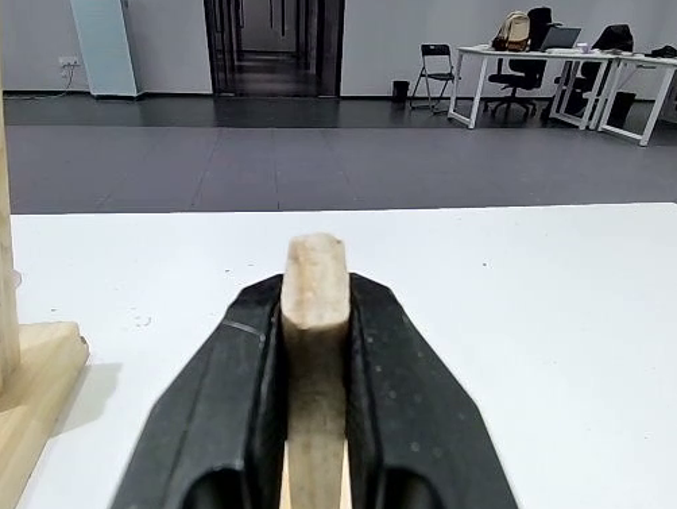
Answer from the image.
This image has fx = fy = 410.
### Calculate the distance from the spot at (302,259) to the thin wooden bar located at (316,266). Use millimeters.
4 mm

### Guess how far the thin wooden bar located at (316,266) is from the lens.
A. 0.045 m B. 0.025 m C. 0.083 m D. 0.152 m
C.

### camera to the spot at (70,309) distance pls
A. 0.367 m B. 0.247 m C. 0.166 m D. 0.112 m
B.

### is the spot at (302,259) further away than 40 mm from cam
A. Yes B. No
A.

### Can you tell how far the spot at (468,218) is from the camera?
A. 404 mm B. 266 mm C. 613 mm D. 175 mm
A.

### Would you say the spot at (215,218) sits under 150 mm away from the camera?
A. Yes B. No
B.

